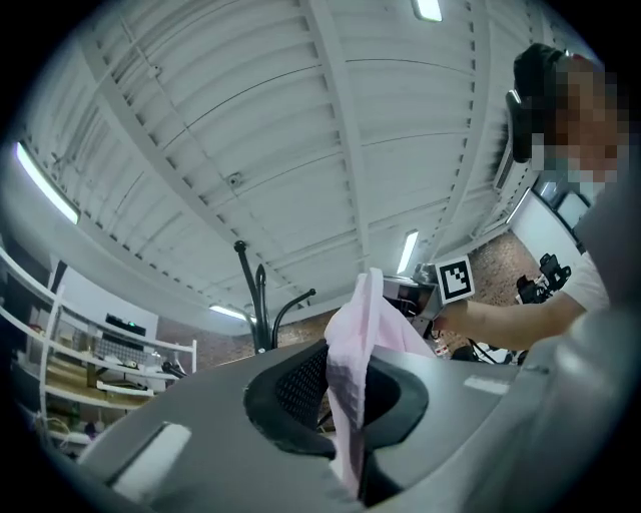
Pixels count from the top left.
In the comparison between the spot at (211,319) and the spot at (198,269), the closer to the camera is the spot at (198,269).
Relative to the camera, the spot at (414,181) sits at a depth of 1.60 meters.
Measured point to point, the spot at (440,223) and the spot at (380,259) are 1.35 meters apart.
